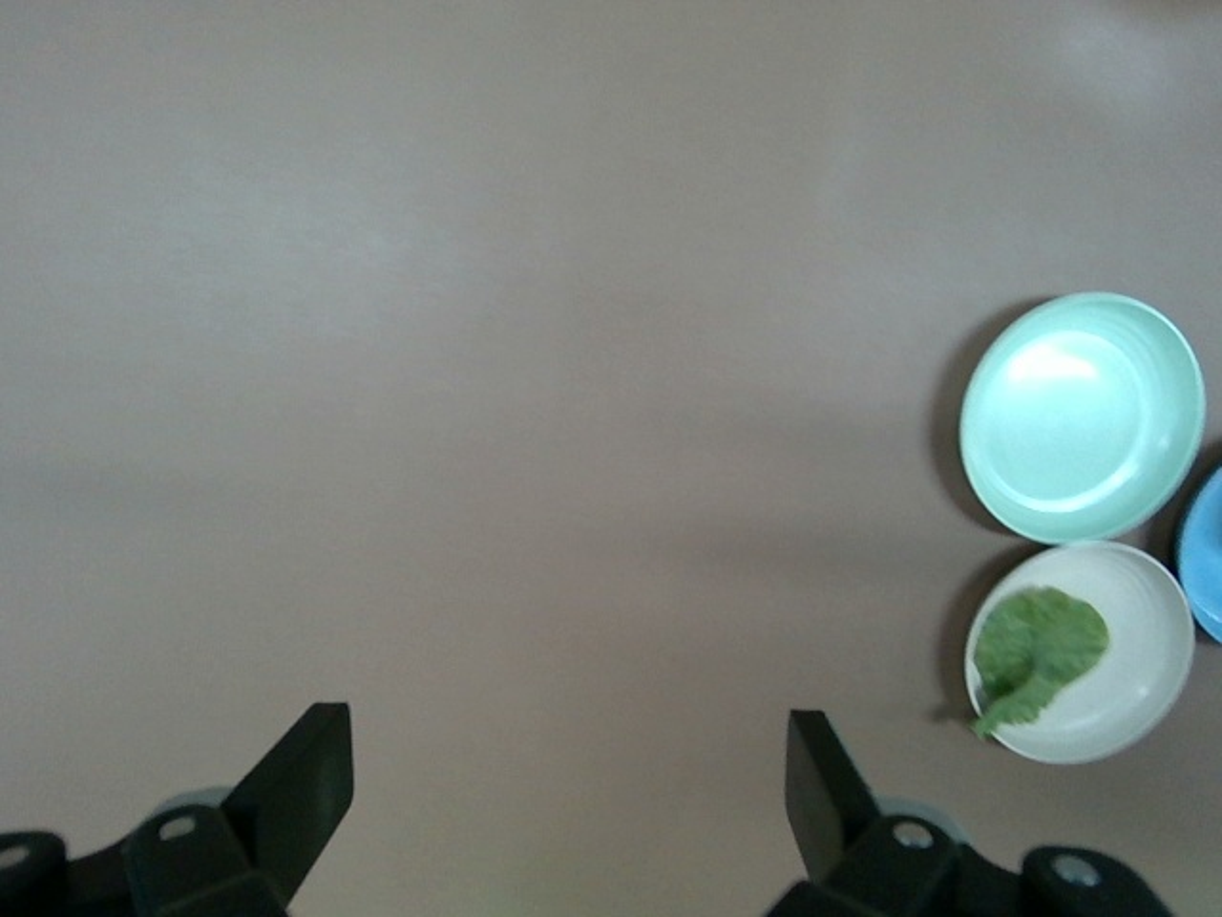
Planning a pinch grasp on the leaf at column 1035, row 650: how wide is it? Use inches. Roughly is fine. About 4 in.
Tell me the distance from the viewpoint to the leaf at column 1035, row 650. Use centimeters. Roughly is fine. About 63 cm from the camera.
